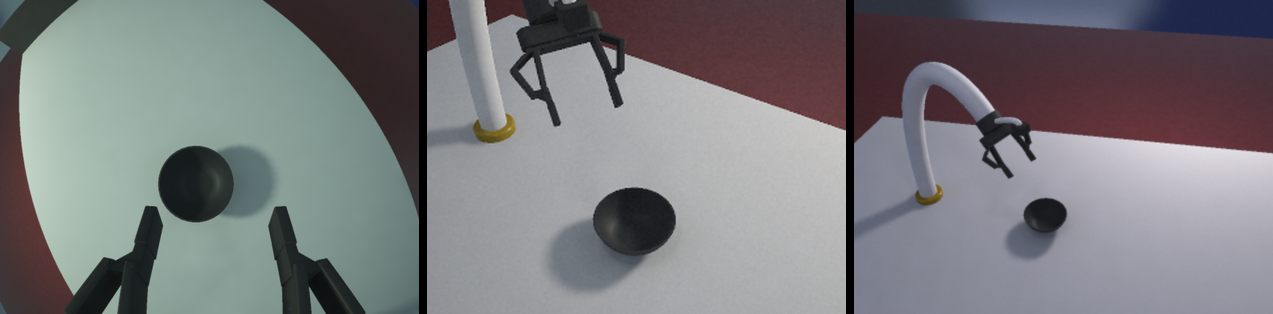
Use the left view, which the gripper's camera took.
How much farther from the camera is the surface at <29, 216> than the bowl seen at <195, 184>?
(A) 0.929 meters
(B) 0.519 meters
(A)

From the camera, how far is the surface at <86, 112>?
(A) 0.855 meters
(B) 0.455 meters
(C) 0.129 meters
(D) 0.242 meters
(B)

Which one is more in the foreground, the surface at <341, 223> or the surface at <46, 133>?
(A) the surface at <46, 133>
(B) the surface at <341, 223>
(B)

